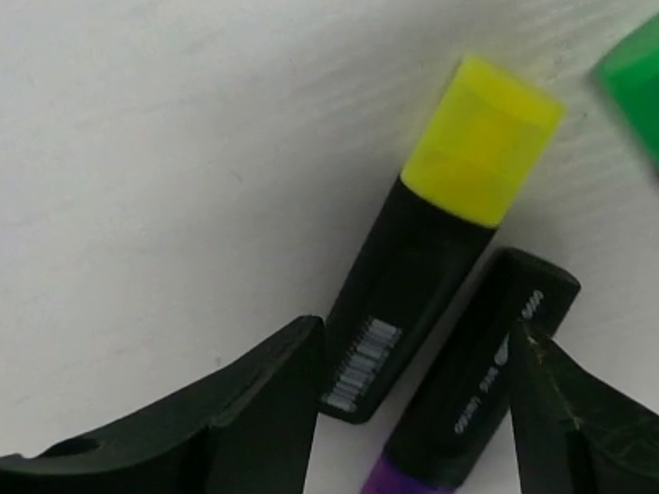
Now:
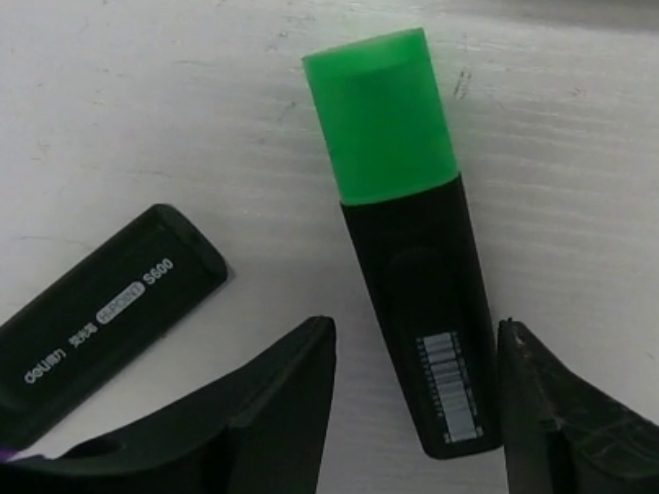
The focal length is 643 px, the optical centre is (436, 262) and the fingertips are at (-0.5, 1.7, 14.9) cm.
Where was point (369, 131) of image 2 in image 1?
out of view
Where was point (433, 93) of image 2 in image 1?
out of view
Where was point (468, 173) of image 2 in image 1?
out of view
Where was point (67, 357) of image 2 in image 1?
[481, 402]
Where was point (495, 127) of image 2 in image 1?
out of view
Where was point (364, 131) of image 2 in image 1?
out of view
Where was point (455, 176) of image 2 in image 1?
out of view
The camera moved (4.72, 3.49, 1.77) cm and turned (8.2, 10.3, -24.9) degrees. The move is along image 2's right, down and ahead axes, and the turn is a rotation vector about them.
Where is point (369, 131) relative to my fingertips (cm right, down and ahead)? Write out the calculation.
In image 1: out of view, so can't triangulate
Depth ≈ 13.1 cm
Right of the camera = (x − centre x) × depth / focal length = (369 − 436) × 13.1 / 643 = -1.4 cm
Down from the camera = (y − centre y) × depth / focal length = (131 − 262) × 13.1 / 643 = -2.7 cm
Offset = (right, down, depth) − fingertips = (-1.4, -2.7, 13.1) − (-0.5, 1.7, 14.9) = (-0.9, -4.4, -1.8) cm
Between the fingers? no
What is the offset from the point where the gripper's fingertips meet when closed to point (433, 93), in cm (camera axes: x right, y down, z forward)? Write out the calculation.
In image 1: out of view, so can't triangulate
Depth ≈ 13.2 cm
Right of the camera = (x − centre x) × depth / focal length = (433 − 436) × 13.2 / 643 = -0.1 cm
Down from the camera = (y − centre y) × depth / focal length = (93 − 262) × 13.2 / 643 = -3.5 cm
Offset = (right, down, depth) − fingertips = (-0.1, -3.5, 13.2) − (-0.5, 1.7, 14.9) = (0.4, -5.2, -1.7) cm
Between the fingers? no
